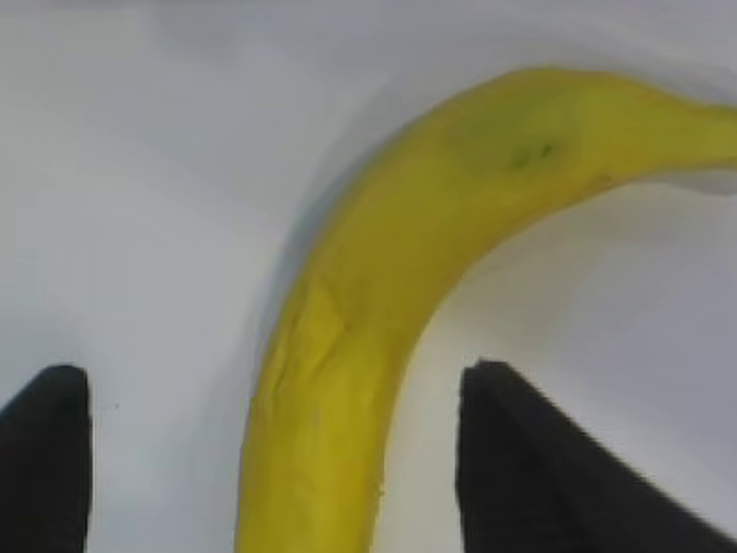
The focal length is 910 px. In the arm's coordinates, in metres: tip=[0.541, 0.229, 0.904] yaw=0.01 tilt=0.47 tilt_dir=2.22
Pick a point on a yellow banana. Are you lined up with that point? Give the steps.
Yellow banana: at (403, 277)
Where the gripper would land: (383, 331)
Gap right in the image ≈ 0.005 m
Gap up in the image ≈ 0.012 m
Image right, in the arm's axes = (cos(yaw), sin(yaw)) = (cos(0.01), sin(0.01)) = (1.000, 0.010)
Image up, in the arm's axes = (-sin(yaw), cos(yaw)) = (-0.010, 1.000)
Move = gap right × image right + gap up × image up = 0.005 × (1.000, 0.010) + 0.012 × (-0.010, 1.000) = (0.005, 0.012) m
Target = tip + move = (0.541, 0.229) + (0.005, 0.012) = (0.546, 0.241) m
Distance to move = √(0.005² + 0.012²) = 0.013 m
Lined up (within 0.02 m)? 0.013 < 0.02, so yes
